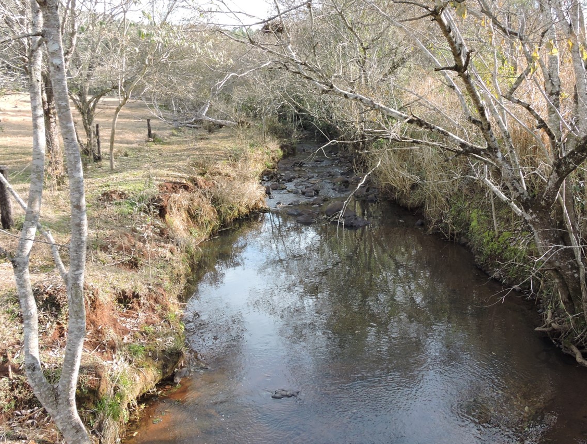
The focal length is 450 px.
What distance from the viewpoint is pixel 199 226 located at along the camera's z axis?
10.4 meters

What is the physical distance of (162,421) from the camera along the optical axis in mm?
5037

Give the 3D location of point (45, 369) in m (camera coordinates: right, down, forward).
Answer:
(-2.37, 1.41, 4.51)

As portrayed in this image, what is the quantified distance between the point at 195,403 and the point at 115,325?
1.35 m

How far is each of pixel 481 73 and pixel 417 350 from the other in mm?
3953

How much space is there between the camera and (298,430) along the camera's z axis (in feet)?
16.0

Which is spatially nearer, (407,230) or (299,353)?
(299,353)

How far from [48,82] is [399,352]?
894 cm

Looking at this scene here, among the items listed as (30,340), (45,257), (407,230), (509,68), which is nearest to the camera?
(30,340)

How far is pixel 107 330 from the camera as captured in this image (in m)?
5.42

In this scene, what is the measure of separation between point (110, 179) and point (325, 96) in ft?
19.2

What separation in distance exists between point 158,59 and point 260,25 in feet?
27.7

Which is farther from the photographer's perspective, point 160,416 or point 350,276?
point 350,276

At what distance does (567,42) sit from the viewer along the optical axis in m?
3.56

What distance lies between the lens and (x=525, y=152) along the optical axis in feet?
25.8

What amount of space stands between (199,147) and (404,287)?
385 inches

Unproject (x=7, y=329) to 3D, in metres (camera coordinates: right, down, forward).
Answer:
(-2.84, 1.06, 4.66)

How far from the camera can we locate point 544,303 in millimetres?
6732

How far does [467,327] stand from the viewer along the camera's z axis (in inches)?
265

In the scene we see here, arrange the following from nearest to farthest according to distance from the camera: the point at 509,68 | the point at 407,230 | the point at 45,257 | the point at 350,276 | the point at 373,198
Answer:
the point at 509,68 < the point at 45,257 < the point at 350,276 < the point at 407,230 < the point at 373,198

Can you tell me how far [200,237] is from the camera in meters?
10.2

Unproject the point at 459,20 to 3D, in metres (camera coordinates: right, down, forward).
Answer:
(2.77, -3.35, 7.33)
